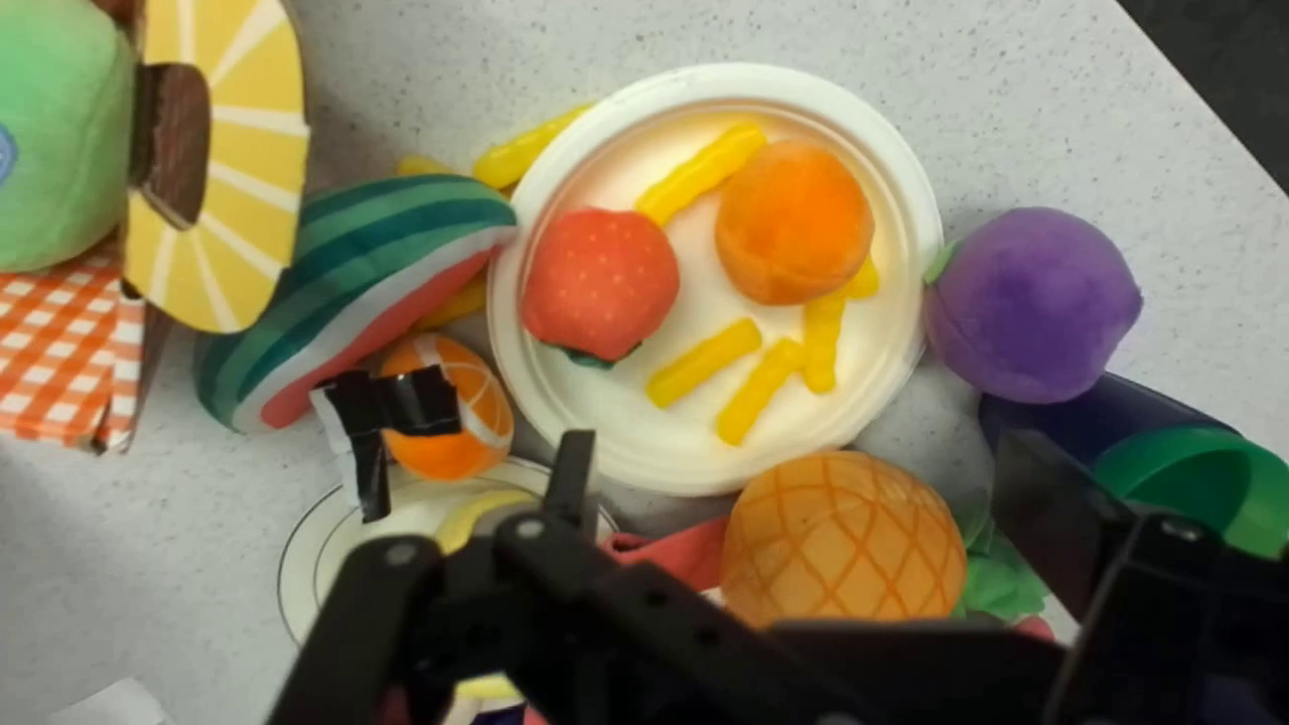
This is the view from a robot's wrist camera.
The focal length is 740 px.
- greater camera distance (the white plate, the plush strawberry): The white plate
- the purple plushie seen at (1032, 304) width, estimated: 6 centimeters
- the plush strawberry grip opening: 5 centimeters
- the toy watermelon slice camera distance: 22 centimeters
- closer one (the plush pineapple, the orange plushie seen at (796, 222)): The orange plushie
